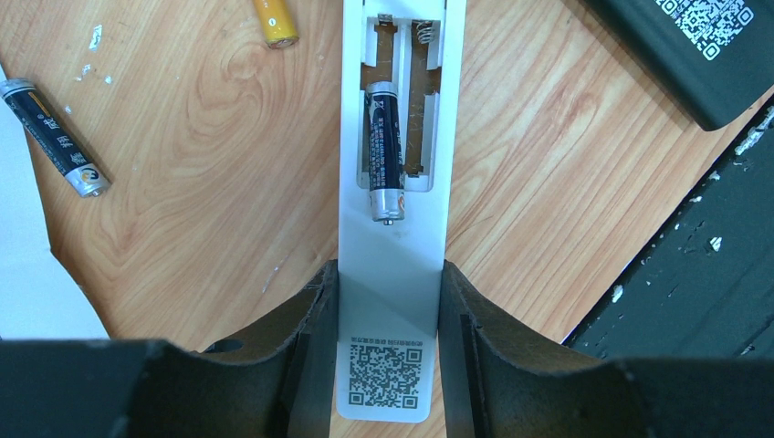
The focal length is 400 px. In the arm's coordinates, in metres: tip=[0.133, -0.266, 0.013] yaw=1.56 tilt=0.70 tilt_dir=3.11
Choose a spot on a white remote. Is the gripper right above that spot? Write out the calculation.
White remote: pixel (393, 247)
Where the gripper would land: (390, 268)
Offset right in the image ≈ 0.000 m
Offset up in the image ≈ 0.013 m
Image right, in the arm's axes = (cos(yaw), sin(yaw)) = (cos(1.56), sin(1.56)) = (0.011, 1.000)
Image up, in the arm's axes = (-sin(yaw), cos(yaw)) = (-1.000, 0.011)
Move = offset right · image right + offset up · image up = 0.000 · (0.011, 1.000) + 0.013 · (-1.000, 0.011) = (-0.013, 0.000) m
New position = tip + move = (0.133, -0.266) + (-0.013, 0.000) = (0.120, -0.266) m
Length of the move = √((-0.013)² + 0.000²) = 0.013 m
Lined up (within 0.02 m)? 0.013 < 0.02, so yes
